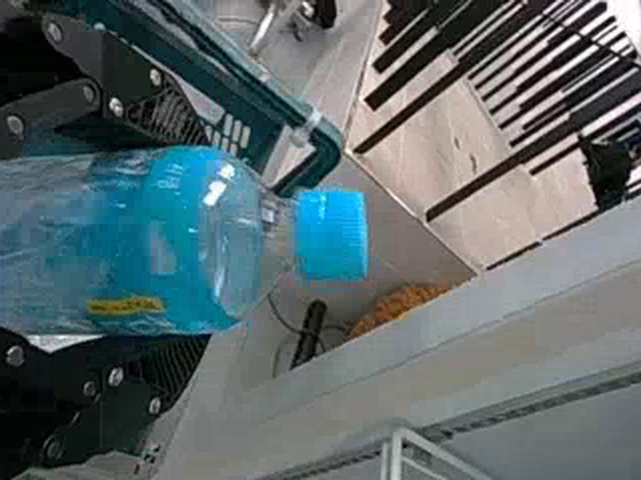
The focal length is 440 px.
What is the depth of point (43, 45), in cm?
11.1
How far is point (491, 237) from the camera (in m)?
1.525
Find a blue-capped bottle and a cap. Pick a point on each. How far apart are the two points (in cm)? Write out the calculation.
Blue-capped bottle: pixel (169, 241), depth ≈ 13.8 cm
Cap: pixel (331, 225), depth ≈ 16.2 cm
Offset in the image plane ≈ 5.1 cm
Depth offset = 16.2 - 13.8 = 2.4 cm
Total distance = sqrt(offset in the image plane^2 + depth offset^2) = sqrt(5.1^2 + 2.4^2) = 5.6 cm
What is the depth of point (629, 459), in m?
0.337
